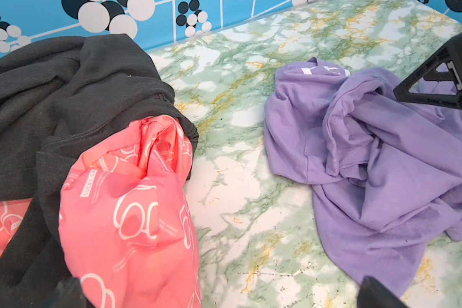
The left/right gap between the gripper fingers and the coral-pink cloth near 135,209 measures 5.3 cm left.
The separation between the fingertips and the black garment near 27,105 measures 31.4 cm.
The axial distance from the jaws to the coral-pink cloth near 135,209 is 8.3 cm.
